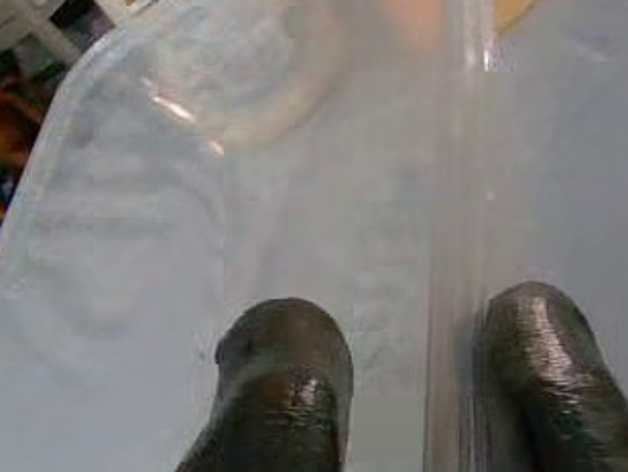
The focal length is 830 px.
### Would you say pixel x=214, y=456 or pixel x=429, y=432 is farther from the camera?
pixel x=429, y=432

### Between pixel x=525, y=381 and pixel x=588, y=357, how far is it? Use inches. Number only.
0.4

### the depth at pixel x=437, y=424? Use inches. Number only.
3.6

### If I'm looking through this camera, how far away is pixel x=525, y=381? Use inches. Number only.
2.9

